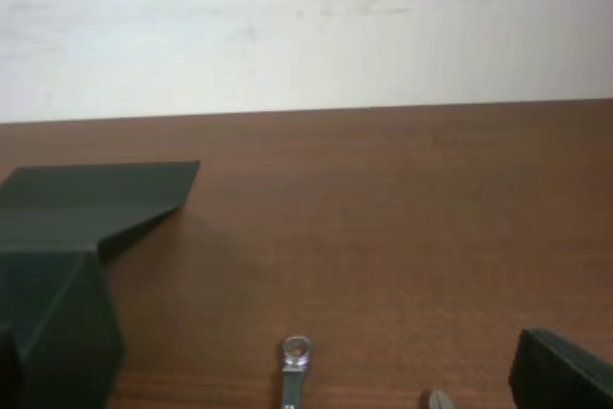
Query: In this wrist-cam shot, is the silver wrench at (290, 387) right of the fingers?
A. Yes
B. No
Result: A. Yes
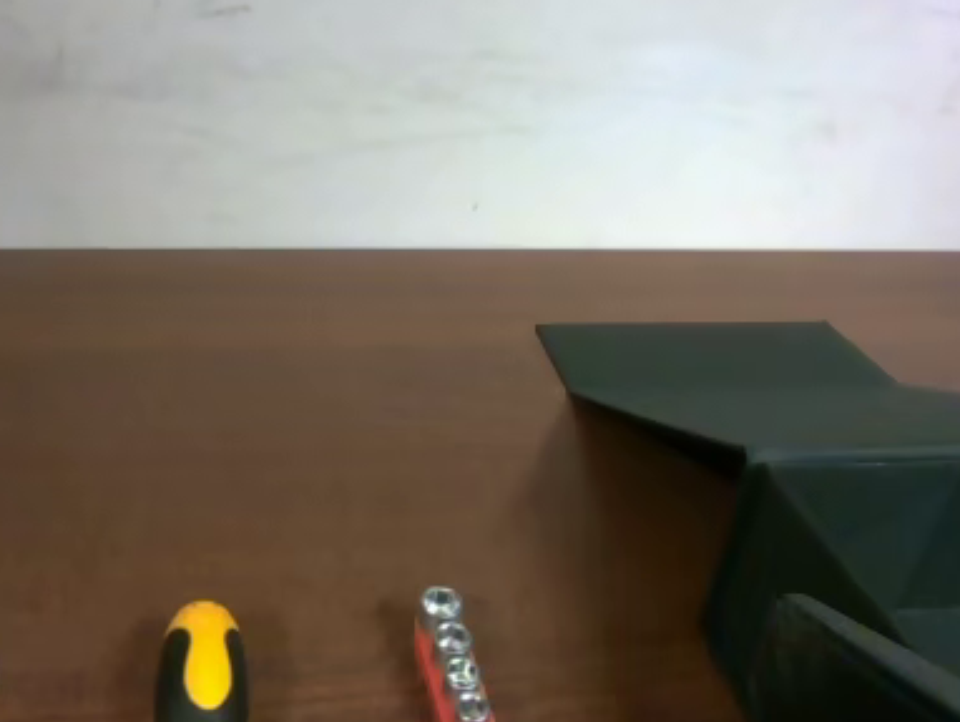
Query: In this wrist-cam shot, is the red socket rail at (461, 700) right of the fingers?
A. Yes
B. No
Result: A. Yes
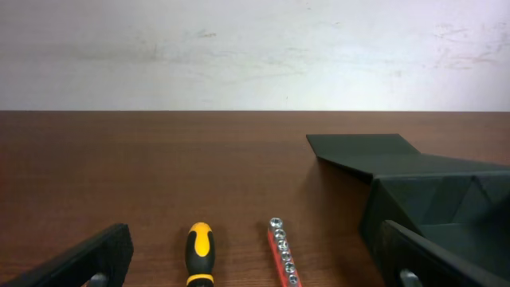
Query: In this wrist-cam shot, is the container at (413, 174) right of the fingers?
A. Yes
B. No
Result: A. Yes
